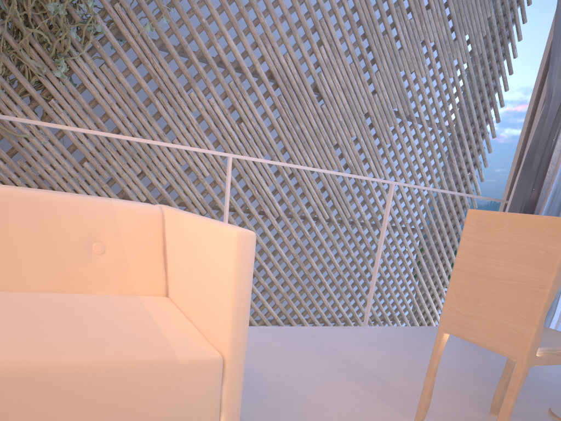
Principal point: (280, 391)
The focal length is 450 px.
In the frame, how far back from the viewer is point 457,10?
3.15 meters

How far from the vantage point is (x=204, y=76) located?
2.51 metres

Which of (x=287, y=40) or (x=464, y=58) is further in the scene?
(x=464, y=58)

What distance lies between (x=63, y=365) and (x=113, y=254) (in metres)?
0.36

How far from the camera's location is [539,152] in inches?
61.2

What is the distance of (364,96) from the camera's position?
120 inches

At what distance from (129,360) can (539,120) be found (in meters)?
1.69

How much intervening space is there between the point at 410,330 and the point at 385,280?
2263 millimetres

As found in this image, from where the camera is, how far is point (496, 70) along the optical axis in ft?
11.6

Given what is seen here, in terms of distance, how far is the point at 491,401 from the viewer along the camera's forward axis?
109 centimetres

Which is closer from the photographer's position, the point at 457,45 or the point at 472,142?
the point at 457,45

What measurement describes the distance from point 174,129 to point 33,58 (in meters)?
0.71

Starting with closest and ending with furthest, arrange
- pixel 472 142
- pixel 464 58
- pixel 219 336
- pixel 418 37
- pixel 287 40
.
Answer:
1. pixel 219 336
2. pixel 287 40
3. pixel 418 37
4. pixel 464 58
5. pixel 472 142

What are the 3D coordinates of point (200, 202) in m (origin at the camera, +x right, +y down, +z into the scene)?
(-0.49, -1.17, 2.77)

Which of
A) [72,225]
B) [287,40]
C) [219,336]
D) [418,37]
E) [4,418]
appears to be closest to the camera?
[4,418]

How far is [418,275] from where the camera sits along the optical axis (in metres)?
3.97

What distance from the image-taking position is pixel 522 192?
157 centimetres

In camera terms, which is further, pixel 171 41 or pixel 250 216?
pixel 171 41

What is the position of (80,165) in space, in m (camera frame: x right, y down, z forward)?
(-1.05, -1.19, 2.38)

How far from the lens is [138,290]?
0.79m

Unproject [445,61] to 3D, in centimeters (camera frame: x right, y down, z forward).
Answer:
(120, -240, 327)

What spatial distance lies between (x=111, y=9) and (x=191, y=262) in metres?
2.37

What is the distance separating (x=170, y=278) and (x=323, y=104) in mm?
2734
